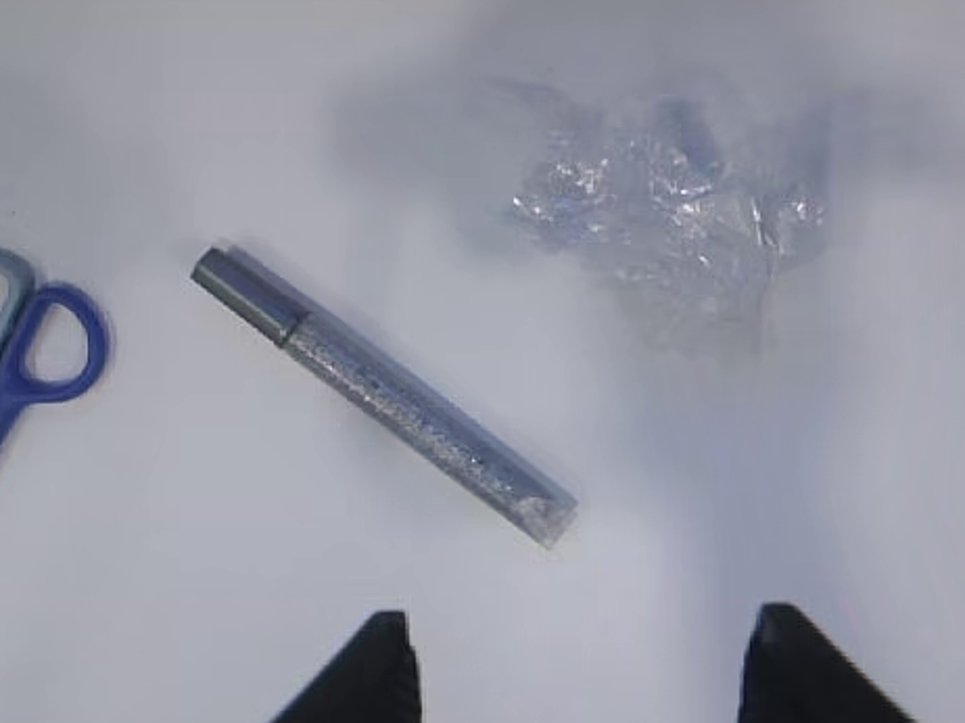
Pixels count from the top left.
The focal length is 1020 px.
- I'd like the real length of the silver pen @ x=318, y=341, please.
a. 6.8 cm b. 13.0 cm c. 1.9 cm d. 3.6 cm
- b
